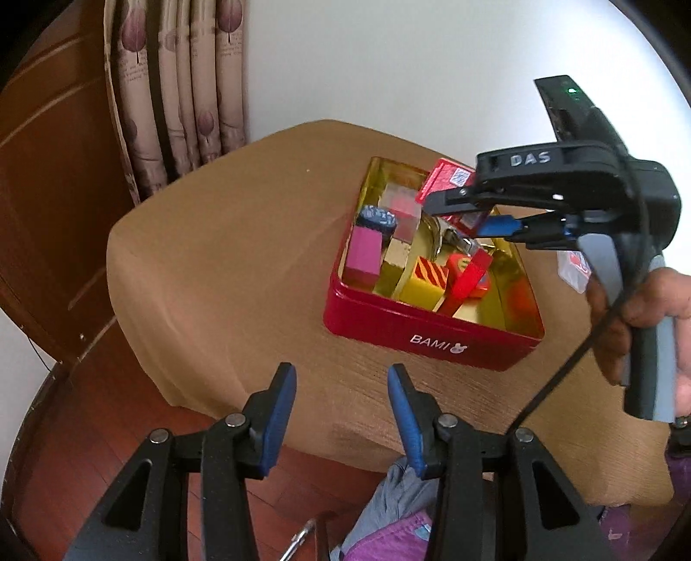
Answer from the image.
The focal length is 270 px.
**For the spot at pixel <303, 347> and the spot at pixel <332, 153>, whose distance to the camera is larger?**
The spot at pixel <332, 153>.

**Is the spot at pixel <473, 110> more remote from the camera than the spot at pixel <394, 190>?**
Yes.

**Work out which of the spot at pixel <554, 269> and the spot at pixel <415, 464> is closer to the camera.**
The spot at pixel <415, 464>.

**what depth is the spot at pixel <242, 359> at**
Around 0.179 m.

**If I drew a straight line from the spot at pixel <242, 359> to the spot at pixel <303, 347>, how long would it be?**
Around 0.046 m.

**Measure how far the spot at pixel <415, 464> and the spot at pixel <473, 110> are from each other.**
Around 0.614 m.

